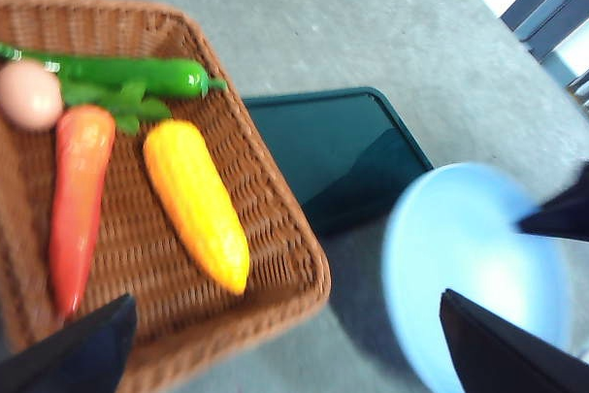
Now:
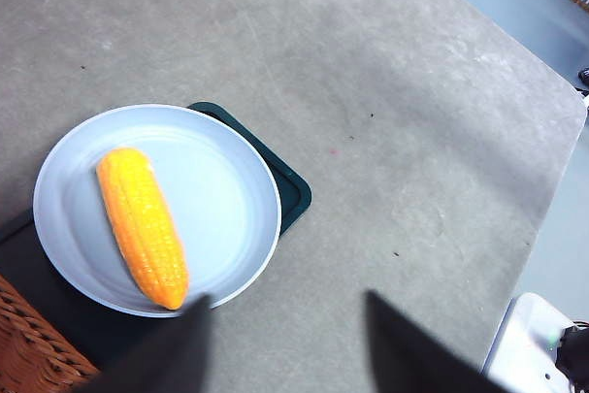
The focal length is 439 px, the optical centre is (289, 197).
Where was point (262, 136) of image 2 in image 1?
[409, 132]
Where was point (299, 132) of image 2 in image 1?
[436, 142]
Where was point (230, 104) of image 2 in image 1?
[390, 101]
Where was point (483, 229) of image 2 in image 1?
[570, 280]
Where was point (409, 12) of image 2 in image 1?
[535, 102]
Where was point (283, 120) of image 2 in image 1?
[426, 129]
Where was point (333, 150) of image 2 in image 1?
hidden
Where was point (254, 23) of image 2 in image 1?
[418, 59]
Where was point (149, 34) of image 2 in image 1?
[345, 34]
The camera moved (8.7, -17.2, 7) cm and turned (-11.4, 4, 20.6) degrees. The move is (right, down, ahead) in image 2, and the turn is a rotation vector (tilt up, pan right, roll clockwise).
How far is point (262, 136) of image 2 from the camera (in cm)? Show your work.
Same point in image 1: (409, 132)
Lens distortion: small
With the camera's turn undone = (409, 132) rotated by (11.4, -4, -20.6) degrees = (336, 7)
Disparity in y = 7 - 136 = -129 px
Pixels from centre = 7 - 197 = -190 px
Depth = (focal length * move down - pixels from centre * move ahead) / disparity = (439 * (-17.2) - (-190) * 7) / (-129) = (-7550.8 - (-1330)) / (-129) = -6220.8 / (-129) = 48.2 cm
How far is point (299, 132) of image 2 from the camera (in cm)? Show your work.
Same point in image 1: (436, 142)
Lens distortion: small
With the camera's turn undone = (436, 142) rotated by (11.4, -4, -20.6) degrees = (365, 8)
Disparity in y = 8 - 132 = -124 px
Pixels from centre = 8 - 197 = -189 px
Depth = (focal length * move down - pixels from centre * move ahead) / disparity = (439 * (-17.2) - (-189) * 7) / (-124) = (-7550.8 - (-1323)) / (-124) = -6227.8 / (-124) = 50.2 cm
